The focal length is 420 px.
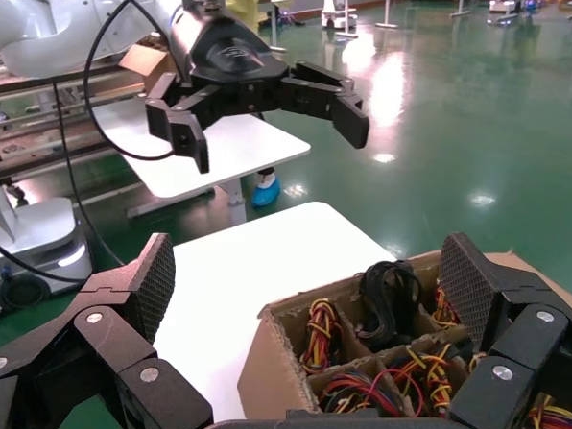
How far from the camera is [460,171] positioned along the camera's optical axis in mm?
2600

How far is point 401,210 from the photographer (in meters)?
2.271

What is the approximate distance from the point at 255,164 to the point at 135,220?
3.856 ft

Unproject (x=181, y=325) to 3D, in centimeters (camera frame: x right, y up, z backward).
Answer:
(-20.3, -21.7, -80.6)

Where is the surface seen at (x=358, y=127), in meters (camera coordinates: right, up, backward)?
(0.048, 0.058, -0.280)

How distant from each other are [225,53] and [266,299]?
2.005 ft

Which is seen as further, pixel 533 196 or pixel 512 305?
pixel 533 196

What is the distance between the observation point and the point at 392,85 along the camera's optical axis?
4079 millimetres

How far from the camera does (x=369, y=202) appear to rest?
235.3 cm

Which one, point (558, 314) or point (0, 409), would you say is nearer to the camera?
point (0, 409)

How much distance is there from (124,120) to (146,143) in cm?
33.9

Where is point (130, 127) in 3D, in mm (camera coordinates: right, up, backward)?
(-677, 379, -1809)

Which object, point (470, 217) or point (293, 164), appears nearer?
point (470, 217)

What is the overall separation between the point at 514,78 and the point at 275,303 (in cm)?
444.0

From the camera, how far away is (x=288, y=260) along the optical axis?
0.969 m

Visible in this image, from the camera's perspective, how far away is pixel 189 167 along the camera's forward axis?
1407 mm

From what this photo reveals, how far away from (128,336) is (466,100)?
399.8cm

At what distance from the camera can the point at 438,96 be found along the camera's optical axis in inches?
147.88

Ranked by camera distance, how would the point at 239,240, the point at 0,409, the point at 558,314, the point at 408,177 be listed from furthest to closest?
the point at 408,177, the point at 239,240, the point at 558,314, the point at 0,409

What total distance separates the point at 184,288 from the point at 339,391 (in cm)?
56.6

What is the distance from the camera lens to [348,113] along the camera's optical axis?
0.940ft

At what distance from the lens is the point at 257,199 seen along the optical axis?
238.8 cm

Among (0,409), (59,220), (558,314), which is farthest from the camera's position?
(59,220)
